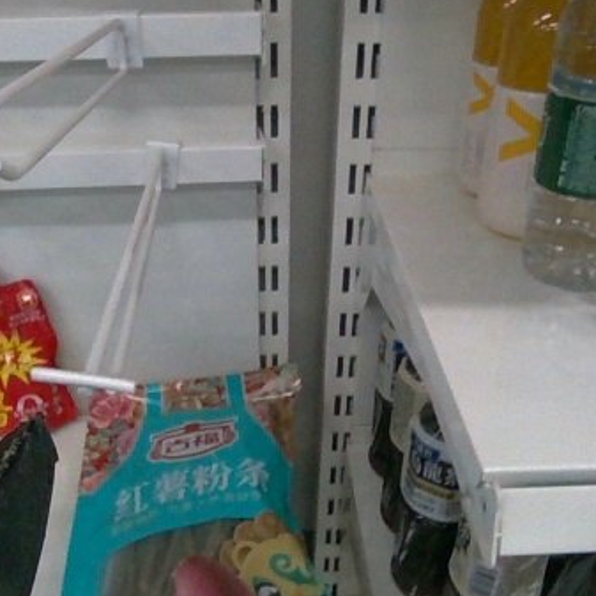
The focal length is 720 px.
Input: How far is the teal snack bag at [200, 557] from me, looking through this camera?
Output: 48.6 cm
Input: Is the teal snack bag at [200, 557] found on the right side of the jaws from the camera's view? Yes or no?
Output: No
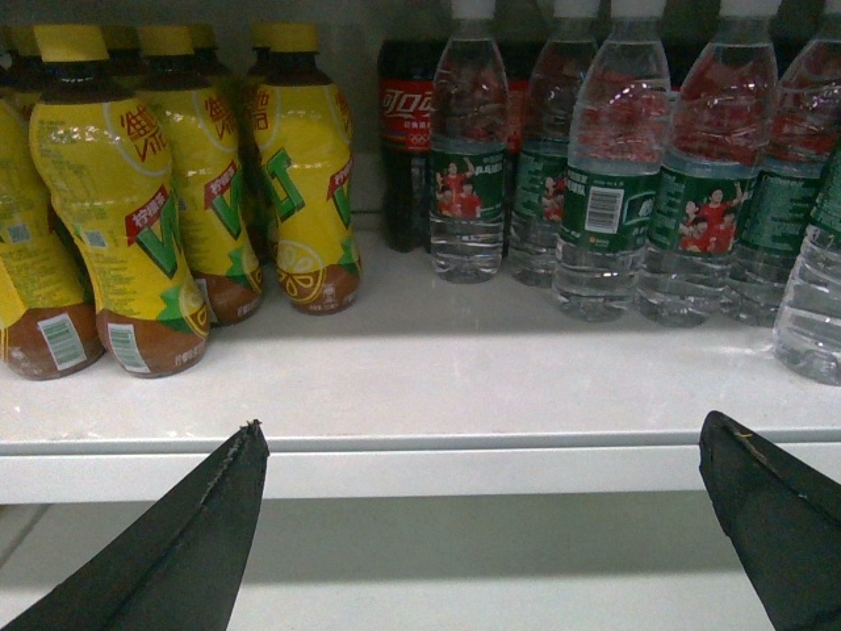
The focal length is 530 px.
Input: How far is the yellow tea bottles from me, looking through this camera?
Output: 29.2 cm
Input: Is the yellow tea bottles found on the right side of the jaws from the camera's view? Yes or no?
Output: No
